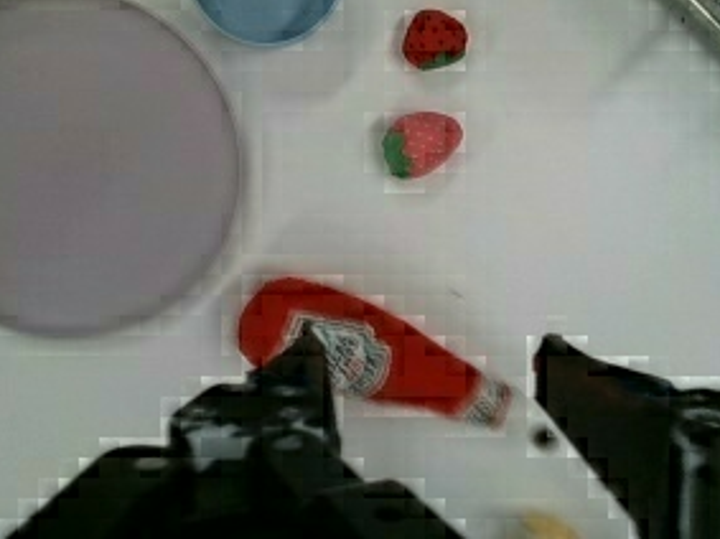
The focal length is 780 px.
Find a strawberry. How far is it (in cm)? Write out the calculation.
Location: (423, 138)
Edge pixels: (390, 171), (446, 115)
Size in pixels = sqrt((446 - 390)^2 + (171 - 115)^2) = 79 px
Physical size: about 5.6 cm
Distance = focal length * physical size / size in pixels = 780 * 5.6 / 79 = 55.3 cm
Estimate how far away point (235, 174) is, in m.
0.569
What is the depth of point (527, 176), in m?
0.579
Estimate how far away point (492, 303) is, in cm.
57.7
